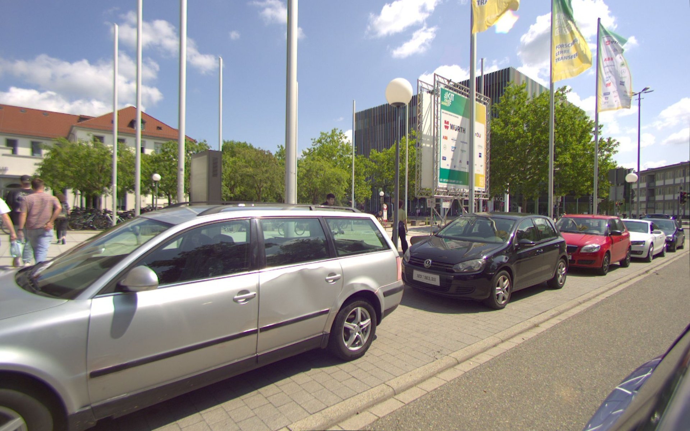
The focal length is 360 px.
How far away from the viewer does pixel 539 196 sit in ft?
90.3

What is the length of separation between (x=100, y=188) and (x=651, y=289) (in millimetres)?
25849

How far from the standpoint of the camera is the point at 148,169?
23.1 meters

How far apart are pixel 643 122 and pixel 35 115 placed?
8449 cm

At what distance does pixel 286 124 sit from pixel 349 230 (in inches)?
898

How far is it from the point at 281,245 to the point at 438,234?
12.6 feet

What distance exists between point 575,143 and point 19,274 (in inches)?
1242

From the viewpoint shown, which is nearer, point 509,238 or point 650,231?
point 509,238

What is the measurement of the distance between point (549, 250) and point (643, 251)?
801 centimetres

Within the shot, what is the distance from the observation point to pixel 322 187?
30.4 metres

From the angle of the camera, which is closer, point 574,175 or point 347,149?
point 574,175

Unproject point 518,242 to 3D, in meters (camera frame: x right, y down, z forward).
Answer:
(3.01, 0.52, 6.04)

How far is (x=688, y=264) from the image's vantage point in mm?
11459

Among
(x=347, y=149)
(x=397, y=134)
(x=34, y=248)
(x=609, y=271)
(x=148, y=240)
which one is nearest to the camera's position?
(x=148, y=240)

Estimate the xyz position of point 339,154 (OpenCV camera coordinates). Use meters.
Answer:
(-0.16, -7.40, 47.94)

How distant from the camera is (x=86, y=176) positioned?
1996 centimetres

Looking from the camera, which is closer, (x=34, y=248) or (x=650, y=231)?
(x=34, y=248)

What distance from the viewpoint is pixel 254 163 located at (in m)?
29.2

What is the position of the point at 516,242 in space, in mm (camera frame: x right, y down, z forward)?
(2949, 506, 5986)

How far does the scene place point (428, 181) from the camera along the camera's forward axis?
11.6 m

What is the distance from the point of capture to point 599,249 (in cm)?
897

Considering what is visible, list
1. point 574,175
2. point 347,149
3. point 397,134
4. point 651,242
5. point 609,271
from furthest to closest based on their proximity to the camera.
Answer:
point 347,149 → point 574,175 → point 651,242 → point 609,271 → point 397,134

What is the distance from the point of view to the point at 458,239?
6482 millimetres
